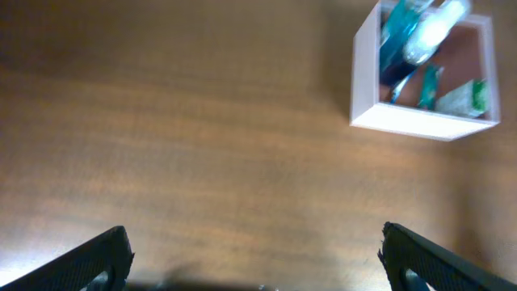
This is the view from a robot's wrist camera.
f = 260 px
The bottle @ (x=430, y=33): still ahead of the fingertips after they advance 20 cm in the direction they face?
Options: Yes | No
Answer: Yes
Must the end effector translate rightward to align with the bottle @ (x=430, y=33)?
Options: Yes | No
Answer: Yes
